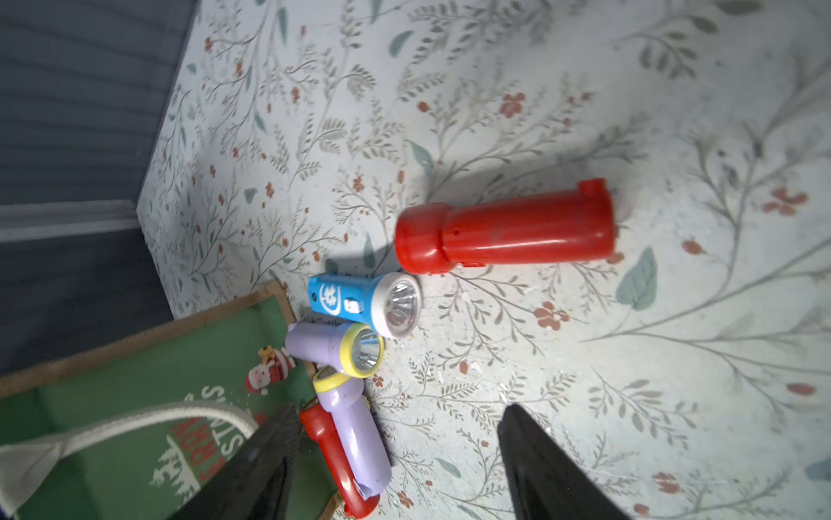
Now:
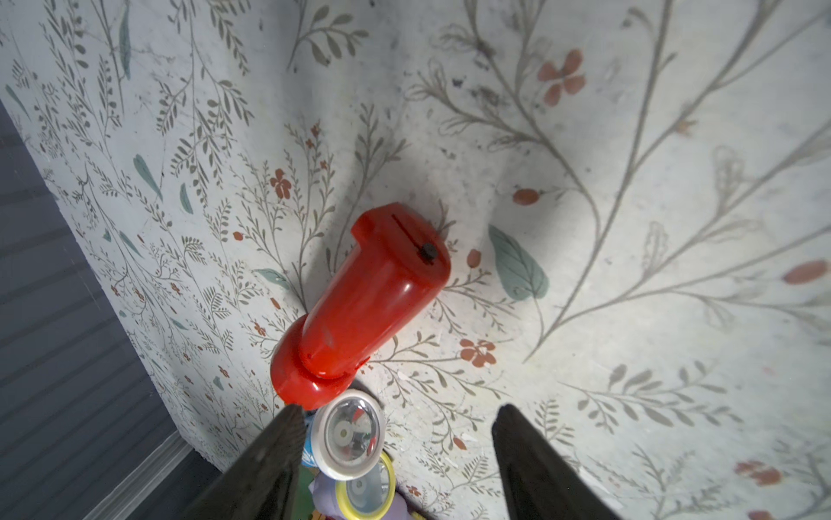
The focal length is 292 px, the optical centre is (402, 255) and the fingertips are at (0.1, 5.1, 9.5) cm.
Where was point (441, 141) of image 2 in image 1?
[672, 176]
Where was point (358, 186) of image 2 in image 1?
[578, 154]
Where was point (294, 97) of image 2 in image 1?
[595, 64]
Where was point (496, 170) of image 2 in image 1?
[690, 219]
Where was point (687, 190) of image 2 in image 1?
[785, 308]
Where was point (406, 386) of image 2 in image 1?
[460, 305]
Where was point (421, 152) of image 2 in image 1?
[650, 171]
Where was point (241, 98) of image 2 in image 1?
[548, 25]
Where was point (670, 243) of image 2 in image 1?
[749, 330]
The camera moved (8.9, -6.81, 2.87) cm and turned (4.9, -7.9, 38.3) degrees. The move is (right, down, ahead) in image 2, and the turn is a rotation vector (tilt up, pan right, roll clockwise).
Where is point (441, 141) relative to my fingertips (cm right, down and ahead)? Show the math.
Match in image 1: (672, 176)
Lens distortion: small
Corrected for the turn = (672, 176) rotated by (-4.9, 7.9, -38.3) degrees = (624, 18)
Shift in x = 624 − 441 = 183 px
Pixels from centre = 624 − 402 = 222 px
Depth = (focal length × move right − pixels from centre × move ahead) ÷ shift = (292 × 8.9 − 222 × 2.87) ÷ 183 = (2598.8 − 637.14) ÷ 183 = 1961.66 ÷ 183 = 10.7 cm
Right of the camera ≈ 1.4 cm
Down from the camera ≈ -3.9 cm
From the fingertips = (right, down, depth) − fingertips = (1.4, -3.9, 10.7) − (0.1, 5.1, 9.5) = (1.3, -9.0, 1.2) cm
Would closing now pinch that exact spot? no
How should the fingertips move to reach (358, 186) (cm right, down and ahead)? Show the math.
Match in image 1: (578, 154)
Lens distortion: small
Corrected for the turn = (578, 154) rotated by (-4.9, 7.9, -38.3) degrees = (526, 71)
Shift in x = 526 − 358 = 168 px
Pixels from centre = 526 − 402 = 124 px
Depth = (focal length × move right − pixels from centre × move ahead) ÷ shift = (292 × 8.9 − 124 × 2.87) ÷ 168 = (2598.8 − 355.88) ÷ 168 = 2242.92 ÷ 168 = 13.4 cm
Right of the camera ≈ -2.0 cm
Down from the camera ≈ -2.9 cm
From the fingertips = (right, down, depth) − fingertips = (-2.0, -2.9, 13.4) − (0.1, 5.1, 9.5) = (-2.1, -8.0, 3.9) cm
Would closing now pinch that exact spot? no
